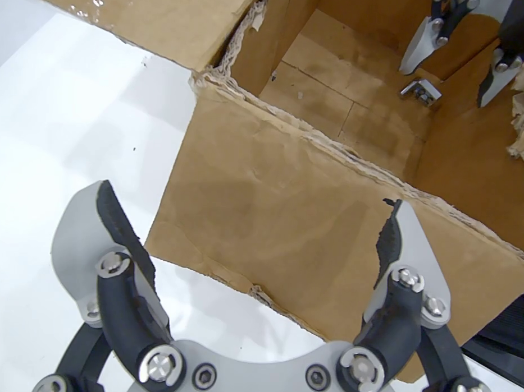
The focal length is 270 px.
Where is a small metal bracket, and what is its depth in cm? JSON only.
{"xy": [420, 88], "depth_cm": 34.8}
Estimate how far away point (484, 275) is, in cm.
15.2
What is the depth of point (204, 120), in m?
0.15
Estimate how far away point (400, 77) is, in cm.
37.1
